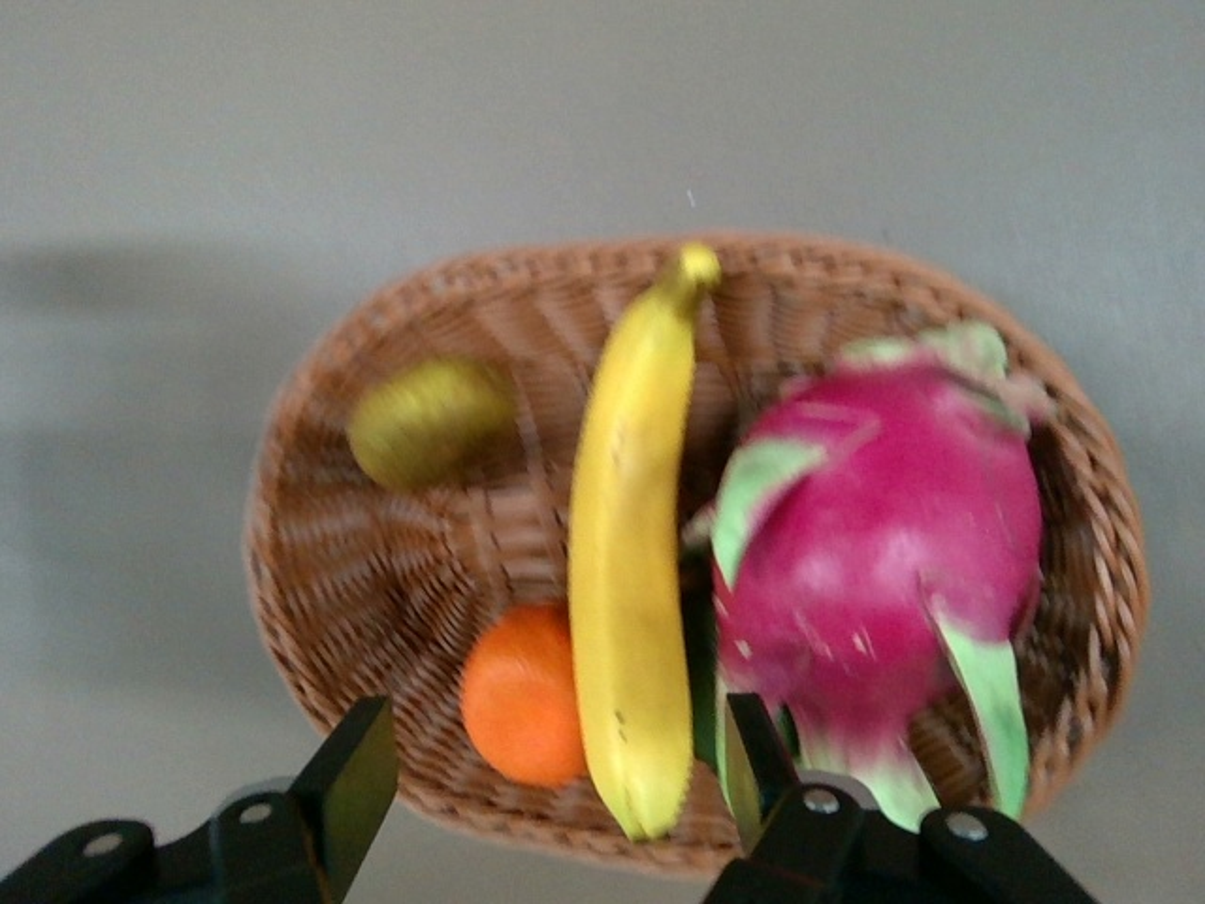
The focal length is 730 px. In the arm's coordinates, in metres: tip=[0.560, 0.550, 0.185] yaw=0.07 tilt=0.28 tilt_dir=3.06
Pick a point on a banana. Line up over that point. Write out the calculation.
Banana: pixel (629, 547)
Spot straight below the gripper: (651, 602)
Error right in the picture ≈ -0.010 m
Error up in the picture ≈ 0.019 m
Picture right, in the arm's axes = (cos(yaw), sin(yaw)) = (cos(0.07), sin(0.07)) = (0.998, 0.070)
Picture up, in the arm's axes = (-sin(yaw), cos(yaw)) = (-0.070, 0.998)
Move = error right × picture right + error up × picture up = -0.010 × (0.998, 0.070) + 0.019 × (-0.070, 0.998) = (-0.011, 0.018) m
Goal = tip + move = (0.560, 0.550) + (-0.011, 0.018) = (0.549, 0.568) m
Length of the move = √((-0.011)² + 0.018²) = 0.021 m
Already lined up (within 0.02 m)? 0.021 ≥ 0.02, so no
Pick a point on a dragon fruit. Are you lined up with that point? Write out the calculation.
Dragon fruit: pixel (882, 539)
Spot straight below the gripper: (651, 602)
Error right in the picture ≈ 0.073 m
Error up in the picture ≈ 0.032 m
Picture right, in the arm's axes = (cos(yaw), sin(yaw)) = (cos(0.07), sin(0.07)) = (0.998, 0.070)
Picture up, in the arm's axes = (-sin(yaw), cos(yaw)) = (-0.070, 0.998)
Move = error right × picture right + error up × picture up = 0.073 × (0.998, 0.070) + 0.032 × (-0.070, 0.998) = (0.071, 0.037) m
Goal = tip + move = (0.560, 0.550) + (0.071, 0.037) = (0.631, 0.587) m
Length of the move = √(0.071² + 0.037²) = 0.080 m
Lined up (within 0.02 m)? 0.080 ≥ 0.02, so no
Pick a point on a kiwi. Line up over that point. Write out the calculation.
Kiwi: pixel (428, 420)
Spot straight below the gripper: (651, 602)
Error right in the picture ≈ -0.093 m
Error up in the picture ≈ 0.065 m
Picture right, in the arm's axes = (cos(yaw), sin(yaw)) = (cos(0.07), sin(0.07)) = (0.998, 0.070)
Picture up, in the arm's axes = (-sin(yaw), cos(yaw)) = (-0.070, 0.998)
Move = error right × picture right + error up × picture up = -0.093 × (0.998, 0.070) + 0.065 × (-0.070, 0.998) = (-0.097, 0.058) m
Goal = tip + move = (0.560, 0.550) + (-0.097, 0.058) = (0.463, 0.608) m
Length of the move = √((-0.097)² + 0.058²) = 0.113 m
Already lined up (within 0.02 m)? 0.113 ≥ 0.02, so no
